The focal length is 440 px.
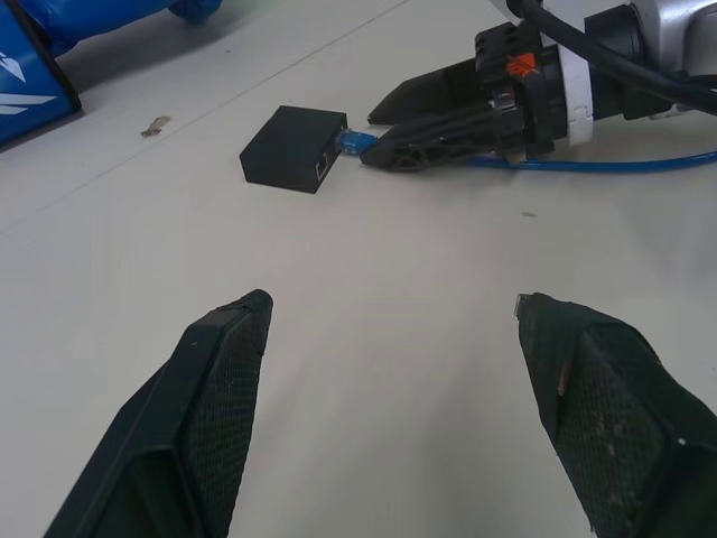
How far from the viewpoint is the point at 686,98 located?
0.160 m

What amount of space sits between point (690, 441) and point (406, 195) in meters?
0.186

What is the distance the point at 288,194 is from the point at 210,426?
18.7cm

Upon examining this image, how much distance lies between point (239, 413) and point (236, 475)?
11 millimetres

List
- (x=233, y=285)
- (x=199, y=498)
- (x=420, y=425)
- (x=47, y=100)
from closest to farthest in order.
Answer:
1. (x=199, y=498)
2. (x=420, y=425)
3. (x=233, y=285)
4. (x=47, y=100)

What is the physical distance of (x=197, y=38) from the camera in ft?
1.302

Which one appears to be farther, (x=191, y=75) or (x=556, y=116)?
(x=191, y=75)

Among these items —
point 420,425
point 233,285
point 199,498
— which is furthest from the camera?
point 233,285

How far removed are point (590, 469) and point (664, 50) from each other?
17.6 centimetres

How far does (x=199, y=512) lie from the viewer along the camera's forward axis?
0.064 metres

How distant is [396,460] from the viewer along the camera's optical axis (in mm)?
143

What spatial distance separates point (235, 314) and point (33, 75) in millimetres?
331

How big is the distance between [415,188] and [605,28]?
0.350 feet

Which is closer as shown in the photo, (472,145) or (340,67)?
(472,145)

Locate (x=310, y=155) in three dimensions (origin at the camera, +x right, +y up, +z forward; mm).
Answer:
(-26, 63, 241)

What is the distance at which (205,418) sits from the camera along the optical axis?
0.065 metres

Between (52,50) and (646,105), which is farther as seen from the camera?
(52,50)

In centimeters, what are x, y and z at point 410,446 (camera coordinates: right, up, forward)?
(1.7, -5.8, 14.5)

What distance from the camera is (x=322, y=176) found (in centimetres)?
24.3

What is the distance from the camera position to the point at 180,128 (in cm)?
29.5

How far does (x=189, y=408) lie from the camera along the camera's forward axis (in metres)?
0.062

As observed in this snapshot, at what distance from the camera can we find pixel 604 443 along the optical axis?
0.067m

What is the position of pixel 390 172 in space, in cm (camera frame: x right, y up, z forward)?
(1.7, 5.5, 24.4)
